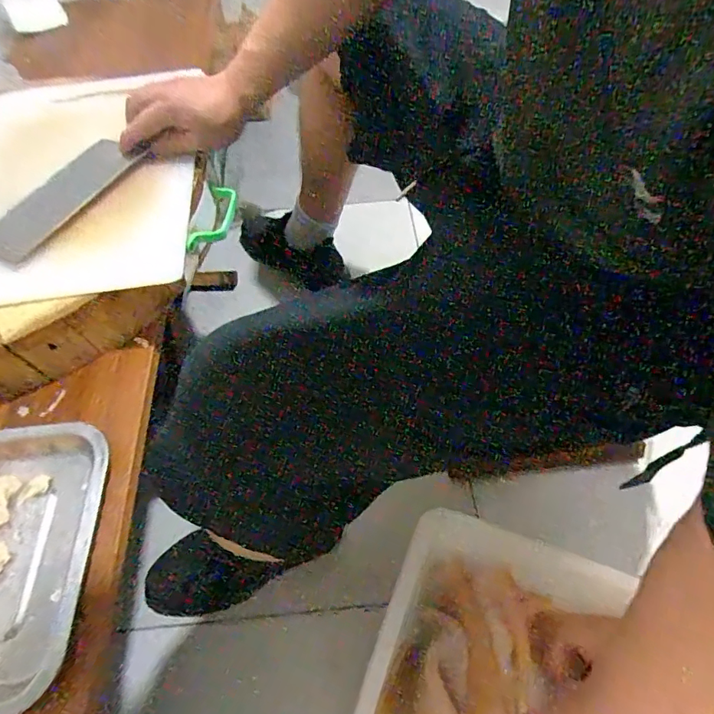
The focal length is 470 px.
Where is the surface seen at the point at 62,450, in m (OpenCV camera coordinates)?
(-0.273, 0.087, 0.434)

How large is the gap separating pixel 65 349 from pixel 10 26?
2.492 feet

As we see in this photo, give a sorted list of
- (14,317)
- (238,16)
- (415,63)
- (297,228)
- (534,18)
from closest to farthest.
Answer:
(14,317) < (534,18) < (415,63) < (297,228) < (238,16)

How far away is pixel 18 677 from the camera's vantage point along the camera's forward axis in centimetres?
32.2

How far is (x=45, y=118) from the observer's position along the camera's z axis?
827 mm

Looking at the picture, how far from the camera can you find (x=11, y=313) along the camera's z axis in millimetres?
418

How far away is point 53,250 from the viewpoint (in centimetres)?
46.7

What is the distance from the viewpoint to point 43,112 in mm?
821

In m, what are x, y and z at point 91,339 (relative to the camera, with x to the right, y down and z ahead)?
(-0.256, -0.017, 0.451)

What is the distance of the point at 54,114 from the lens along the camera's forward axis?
85.3 centimetres

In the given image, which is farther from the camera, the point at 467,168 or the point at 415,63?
the point at 415,63

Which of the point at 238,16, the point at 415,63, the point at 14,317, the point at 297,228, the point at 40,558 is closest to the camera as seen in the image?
the point at 40,558

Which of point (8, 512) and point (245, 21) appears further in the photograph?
point (245, 21)

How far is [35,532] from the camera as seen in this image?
38.4 centimetres

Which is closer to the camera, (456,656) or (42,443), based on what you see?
(42,443)

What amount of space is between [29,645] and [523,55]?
0.685m

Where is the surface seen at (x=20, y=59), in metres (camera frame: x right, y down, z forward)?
(-0.576, -0.509, 0.800)

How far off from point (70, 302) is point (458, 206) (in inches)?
16.12

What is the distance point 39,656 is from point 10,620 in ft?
0.141

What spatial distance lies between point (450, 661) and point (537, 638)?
100 millimetres

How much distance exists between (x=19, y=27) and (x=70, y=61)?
0.316 ft

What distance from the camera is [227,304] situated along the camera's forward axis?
89.2cm

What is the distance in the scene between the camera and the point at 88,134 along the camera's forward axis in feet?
3.060
